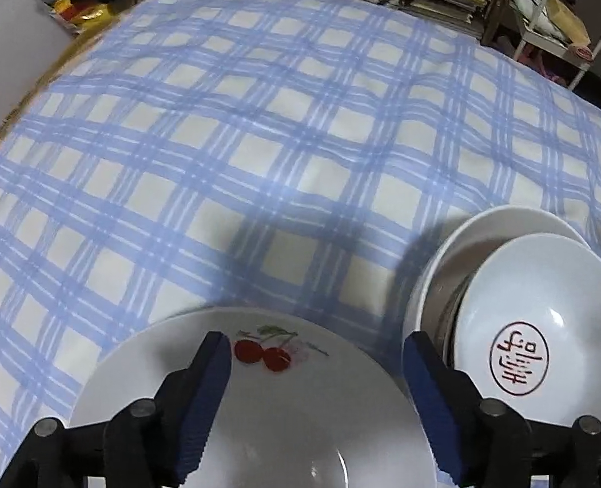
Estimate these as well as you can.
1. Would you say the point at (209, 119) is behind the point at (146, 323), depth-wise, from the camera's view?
Yes
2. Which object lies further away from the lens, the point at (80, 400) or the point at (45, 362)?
point at (45, 362)
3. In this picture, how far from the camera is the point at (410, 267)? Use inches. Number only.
8.0
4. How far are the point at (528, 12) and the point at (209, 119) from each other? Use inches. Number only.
30.4
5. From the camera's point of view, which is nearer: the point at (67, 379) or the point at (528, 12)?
point at (67, 379)
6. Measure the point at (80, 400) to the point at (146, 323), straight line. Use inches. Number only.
2.5
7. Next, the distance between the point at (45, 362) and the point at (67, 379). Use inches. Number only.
0.9
